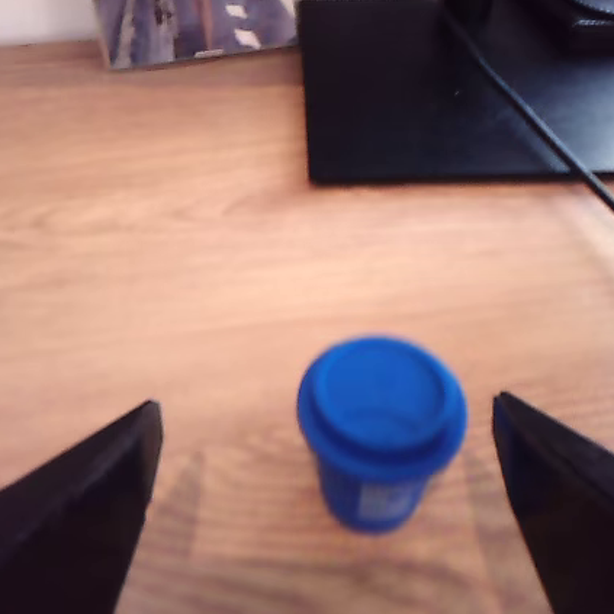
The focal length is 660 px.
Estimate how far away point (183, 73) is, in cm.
34.0
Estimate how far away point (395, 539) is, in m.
0.15
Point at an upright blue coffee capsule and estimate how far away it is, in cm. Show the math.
Location: (381, 428)
Endpoints: (313, 454), (464, 402)
Apparent span = sqrt((464 - 313)**2 + (454 - 402)**2) = 160 px
Physical span ~ 3.2 cm
Distance = focal length * physical span / apparent span = 660 * 3.2 / 160 = 13.2 cm
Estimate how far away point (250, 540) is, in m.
0.15
